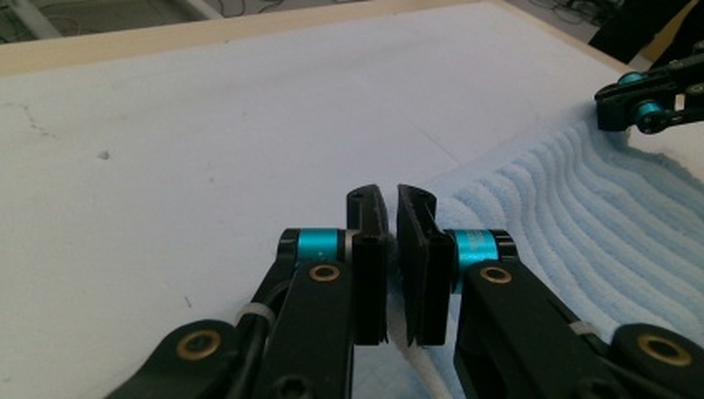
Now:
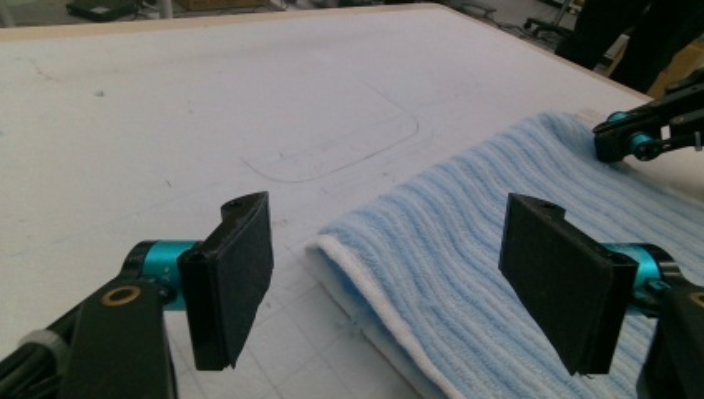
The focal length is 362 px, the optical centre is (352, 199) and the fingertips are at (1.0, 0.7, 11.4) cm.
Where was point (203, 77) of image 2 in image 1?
[224, 121]
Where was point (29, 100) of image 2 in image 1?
[19, 171]
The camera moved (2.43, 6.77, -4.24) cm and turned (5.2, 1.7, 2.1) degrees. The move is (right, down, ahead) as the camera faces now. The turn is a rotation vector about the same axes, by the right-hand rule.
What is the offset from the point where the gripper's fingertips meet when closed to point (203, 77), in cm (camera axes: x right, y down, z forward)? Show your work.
In image 1: (224, 121)
Lens distortion: small
With the camera's turn undone = (224, 121) rotated by (-5.2, -1.7, -2.1) degrees = (212, 159)
Disparity in y = 159 - 77 = 82 px
Pixels from centre = 159 - 199 = -40 px
Depth = (focal length * move down - pixels from centre * move ahead) / disparity = (362 * 6.77 - (-40) * (-4.24)) / 82 = (2450.74 - 169.6) / 82 = 2281.14 / 82 = 27.8 cm
Right of the camera = (x - centre x) * depth / focal length = (203 - 352) * 27.8 / 362 = -11.4 cm
Down from the camera = (y - centre y) * depth / focal length = (77 - 199) * 27.8 / 362 = -9.4 cm
Offset = (right, down, depth) - fingertips = (-11.4, -9.4, 27.8) - (1.0, 0.7, 11.4) = (-12.4, -10.1, 16.4) cm
Between the fingers? no
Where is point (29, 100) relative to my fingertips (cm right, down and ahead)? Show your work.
In image 1: (19, 171)
Lens distortion: small
With the camera's turn undone = (19, 171) rotated by (-5.2, -1.7, -2.1) degrees = (-1, 216)
Disparity in y = 216 - 100 = 116 px
Pixels from centre = 216 - 199 = 17 px
Depth = (focal length * move down - pixels from centre * move ahead) / disparity = (362 * 6.77 - 17 * (-4.24)) / 116 = (2450.74 - (-72.08)) / 116 = 2522.82 / 116 = 21.7 cm
Right of the camera ≈ -19.6 cm
Down from the camera ≈ -6.0 cm
Offset = (right, down, depth) - fingertips = (-19.6, -6.0, 21.7) - (1.0, 0.7, 11.4) = (-20.6, -6.7, 10.3) cm
Between the fingers? no
